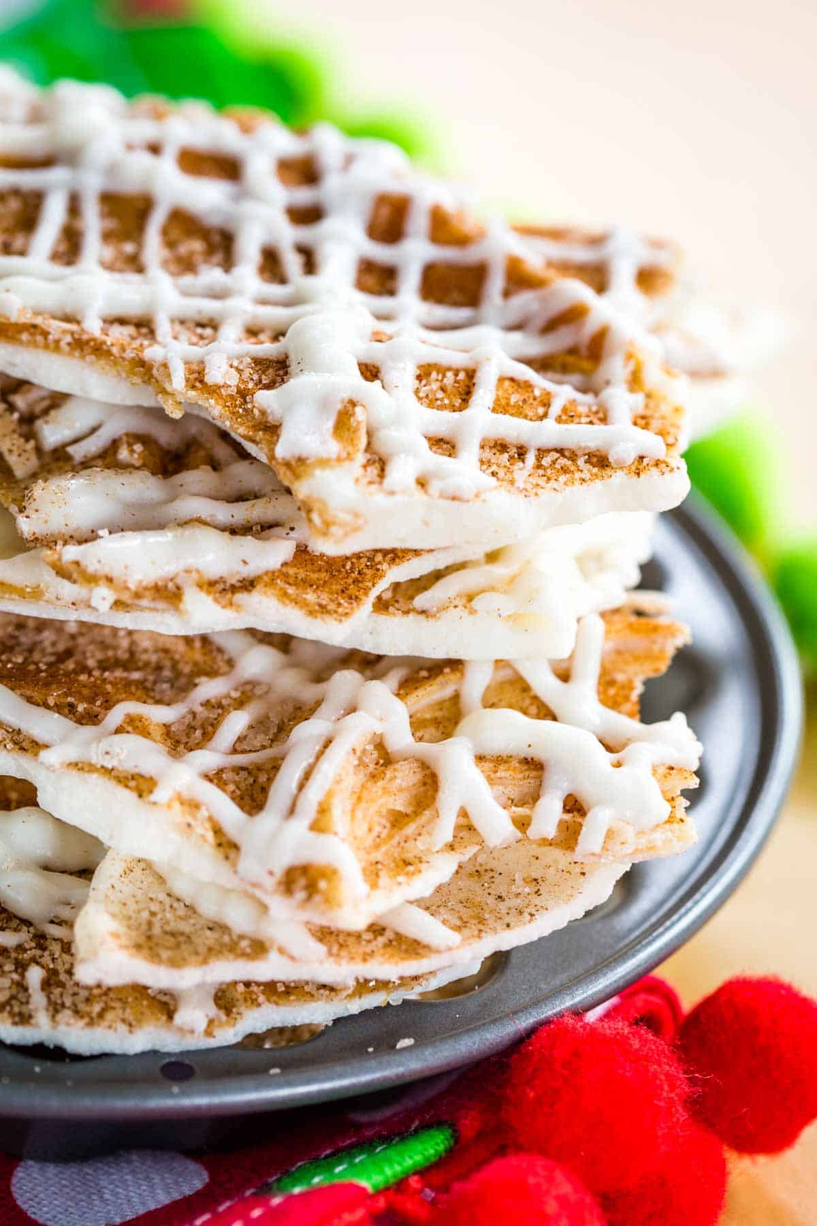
[request] Less than 0.4 m from the camera: is that where the red pom pom at (597, 1100) is? True or false?
[reply] true
[request] Tell me how far into the scene the point at (280, 947) sits, measured from the camera. In m, please.
[reply] 0.22
[request] I'd like the distance from the camera to the point at (347, 257). In m, please.
[reply] 0.27
[request] Estimate depth: the point at (159, 839). In m, please.
[reply] 0.22
[request] I need to know: is the point at (429, 302) over 0.7 m from the camera? True or false?
[reply] false
[request] What's the 3D distance the point at (429, 302) to the red pom pom at (597, 1100)? In m, please.
[reply] 0.11
